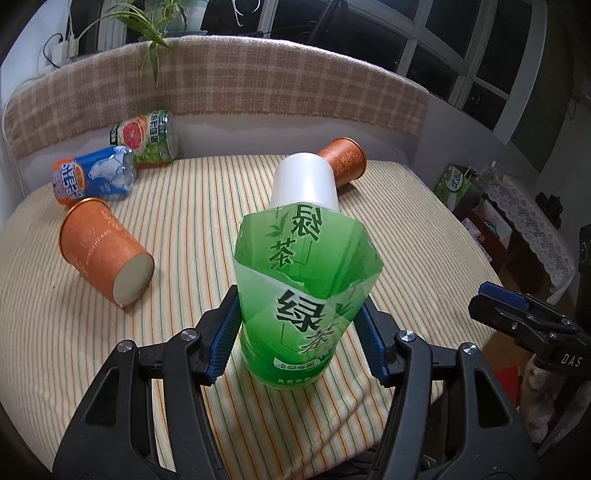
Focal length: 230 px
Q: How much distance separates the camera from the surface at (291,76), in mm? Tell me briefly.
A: The range from the camera to the surface at (291,76) is 309 millimetres.
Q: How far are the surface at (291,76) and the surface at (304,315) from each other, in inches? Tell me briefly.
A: The surface at (304,315) lies at a distance from the surface at (291,76) of about 14.5 inches.
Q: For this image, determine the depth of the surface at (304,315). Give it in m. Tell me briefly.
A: The depth of the surface at (304,315) is 0.077 metres.
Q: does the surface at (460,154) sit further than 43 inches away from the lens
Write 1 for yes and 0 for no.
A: 0
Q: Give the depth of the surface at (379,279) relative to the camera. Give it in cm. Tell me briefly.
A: From the viewpoint of this photo, the surface at (379,279) is 23.7 centimetres away.
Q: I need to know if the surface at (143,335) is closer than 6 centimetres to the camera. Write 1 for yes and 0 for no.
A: 0
